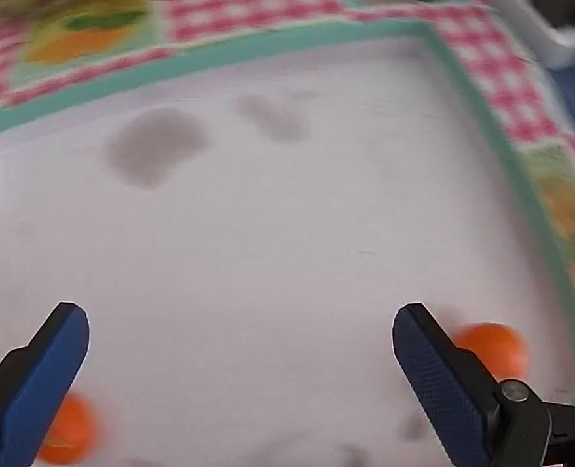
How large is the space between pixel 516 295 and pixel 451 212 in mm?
58

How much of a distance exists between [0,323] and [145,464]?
10.5cm

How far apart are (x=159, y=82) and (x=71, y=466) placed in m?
0.209

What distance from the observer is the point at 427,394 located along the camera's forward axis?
91 mm

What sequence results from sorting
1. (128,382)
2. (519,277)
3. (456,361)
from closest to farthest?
(456,361) → (128,382) → (519,277)

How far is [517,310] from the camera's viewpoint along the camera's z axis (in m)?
0.184

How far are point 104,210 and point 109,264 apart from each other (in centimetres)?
3.0

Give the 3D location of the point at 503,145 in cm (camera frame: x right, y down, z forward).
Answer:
(11.8, -4.4, 19.1)

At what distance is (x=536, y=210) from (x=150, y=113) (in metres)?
0.220

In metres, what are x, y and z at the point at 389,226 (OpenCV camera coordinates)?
(0.051, -0.003, 0.198)

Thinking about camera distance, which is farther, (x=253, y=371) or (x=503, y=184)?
(x=503, y=184)

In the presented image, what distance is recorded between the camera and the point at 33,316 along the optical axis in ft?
0.563

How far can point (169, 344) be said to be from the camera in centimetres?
17.3

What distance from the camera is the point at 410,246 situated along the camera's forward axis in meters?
0.194

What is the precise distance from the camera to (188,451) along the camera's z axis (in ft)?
0.511

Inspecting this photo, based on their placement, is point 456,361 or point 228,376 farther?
point 228,376

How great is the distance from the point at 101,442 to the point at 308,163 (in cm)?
17.3

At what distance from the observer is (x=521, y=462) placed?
54mm

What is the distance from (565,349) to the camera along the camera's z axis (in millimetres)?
168

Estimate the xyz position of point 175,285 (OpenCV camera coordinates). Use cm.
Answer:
(-5.2, 2.5, 18.3)

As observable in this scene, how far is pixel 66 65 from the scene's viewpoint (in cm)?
23.0

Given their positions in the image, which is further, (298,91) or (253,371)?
(298,91)

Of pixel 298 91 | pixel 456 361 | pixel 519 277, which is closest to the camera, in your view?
pixel 456 361
